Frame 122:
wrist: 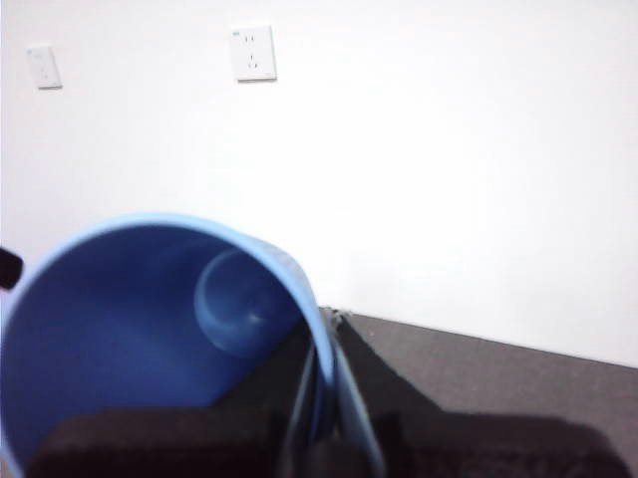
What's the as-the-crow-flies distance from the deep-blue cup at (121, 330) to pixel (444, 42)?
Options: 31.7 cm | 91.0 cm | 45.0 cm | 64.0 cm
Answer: 64.0 cm
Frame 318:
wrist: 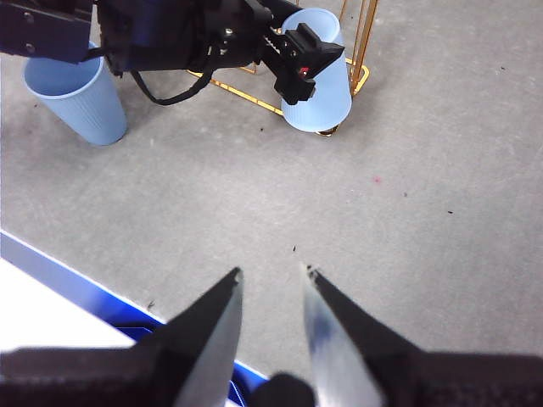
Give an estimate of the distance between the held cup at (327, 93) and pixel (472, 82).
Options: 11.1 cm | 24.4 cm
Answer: 24.4 cm
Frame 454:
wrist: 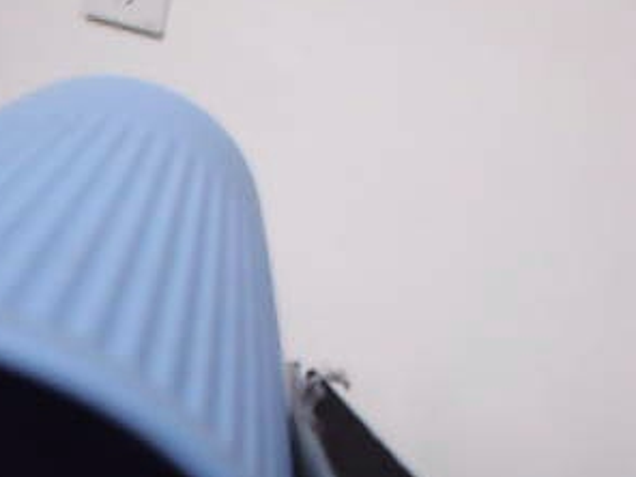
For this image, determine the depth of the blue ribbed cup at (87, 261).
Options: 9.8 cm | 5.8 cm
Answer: 9.8 cm
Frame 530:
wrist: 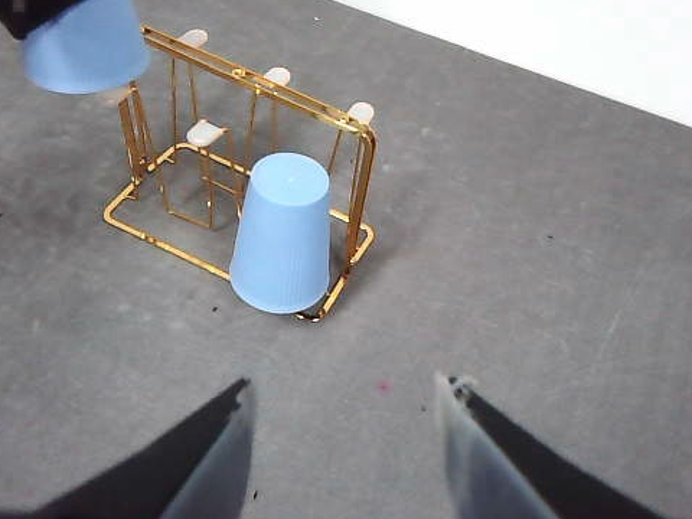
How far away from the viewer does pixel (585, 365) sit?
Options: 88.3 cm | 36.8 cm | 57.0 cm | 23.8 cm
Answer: 57.0 cm
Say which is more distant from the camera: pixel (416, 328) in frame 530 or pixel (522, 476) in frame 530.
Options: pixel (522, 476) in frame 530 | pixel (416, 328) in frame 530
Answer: pixel (416, 328) in frame 530
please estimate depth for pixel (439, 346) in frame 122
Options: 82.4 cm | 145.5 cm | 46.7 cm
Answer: 82.4 cm
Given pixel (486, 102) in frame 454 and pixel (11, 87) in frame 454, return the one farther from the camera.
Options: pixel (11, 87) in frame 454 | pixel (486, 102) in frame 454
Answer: pixel (11, 87) in frame 454
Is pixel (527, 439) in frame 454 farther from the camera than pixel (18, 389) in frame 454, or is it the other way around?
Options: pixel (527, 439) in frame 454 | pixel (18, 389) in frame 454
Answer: pixel (527, 439) in frame 454
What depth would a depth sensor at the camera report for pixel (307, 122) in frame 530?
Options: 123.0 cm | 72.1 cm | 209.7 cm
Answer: 72.1 cm
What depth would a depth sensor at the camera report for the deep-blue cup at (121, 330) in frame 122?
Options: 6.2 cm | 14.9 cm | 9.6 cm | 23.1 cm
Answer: 14.9 cm
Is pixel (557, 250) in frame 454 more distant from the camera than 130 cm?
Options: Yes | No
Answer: No
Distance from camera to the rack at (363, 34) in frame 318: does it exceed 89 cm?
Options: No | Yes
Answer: No
